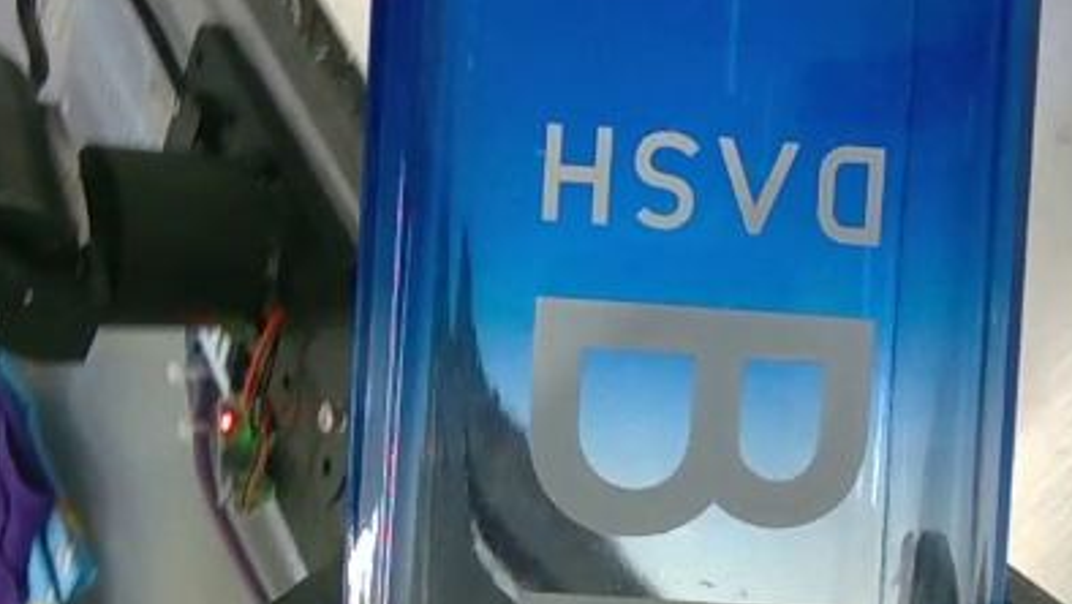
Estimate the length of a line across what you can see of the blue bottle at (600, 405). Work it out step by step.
Physical size ≈ 5.6 cm
Endpoints: (357, 393), (1010, 426)
Apparent size = √((1010 − 357)² + (426 − 393)²) = 654 px
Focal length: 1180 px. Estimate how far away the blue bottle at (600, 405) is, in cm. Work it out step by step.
Distance from the camera = focal length × physical size ÷ apparent size = 1180 × 5.6 ÷ 654 = 10.1 cm
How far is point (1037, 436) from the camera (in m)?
0.214
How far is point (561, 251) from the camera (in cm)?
9.9
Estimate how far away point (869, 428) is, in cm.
10.0
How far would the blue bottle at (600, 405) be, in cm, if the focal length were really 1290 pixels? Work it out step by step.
Distance from the camera = focal length × physical size ÷ apparent size = 1290 × 5.6 ÷ 654 = 11.0 cm
